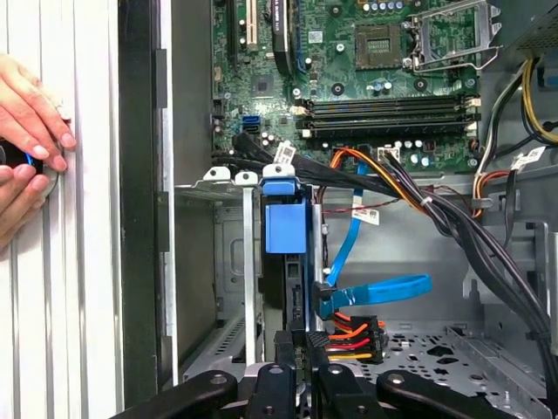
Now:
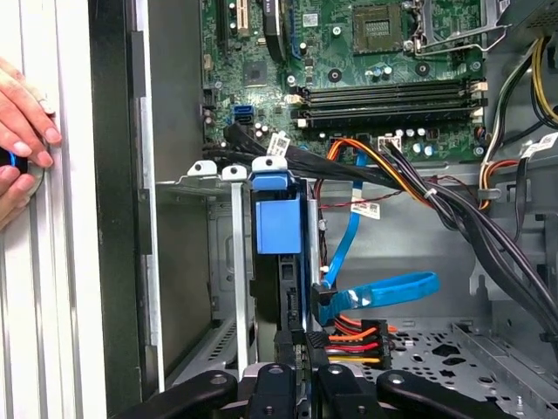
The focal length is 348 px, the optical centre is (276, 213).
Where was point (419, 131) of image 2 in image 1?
[417, 143]
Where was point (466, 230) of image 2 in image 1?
[459, 236]
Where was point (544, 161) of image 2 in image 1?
[532, 172]
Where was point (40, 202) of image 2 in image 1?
[53, 204]
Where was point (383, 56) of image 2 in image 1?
[383, 72]
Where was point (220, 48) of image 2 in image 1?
[230, 61]
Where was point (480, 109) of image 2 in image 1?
[474, 123]
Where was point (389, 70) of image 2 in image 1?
[389, 85]
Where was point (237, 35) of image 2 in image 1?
[246, 49]
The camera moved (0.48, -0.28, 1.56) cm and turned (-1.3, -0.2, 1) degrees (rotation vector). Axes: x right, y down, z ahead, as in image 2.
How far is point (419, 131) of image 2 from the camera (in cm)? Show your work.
Match in image 1: (417, 143)
Lens distortion: small
Corrected for the turn = (417, 143) rotated by (1.3, 0.2, -1) degrees = (418, 132)
Parallax in x = 418 - 419 = -1 px, too small to triangulate
Depth: about 28.7 cm
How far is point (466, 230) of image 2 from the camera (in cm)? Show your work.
Match in image 1: (459, 236)
Lens distortion: small
Corrected for the turn = (459, 236) rotated by (1.3, 0.2, -1) degrees = (461, 225)
Parallax in x = 461 - 466 = -5 px, too small to triangulate
Depth: about 22.9 cm
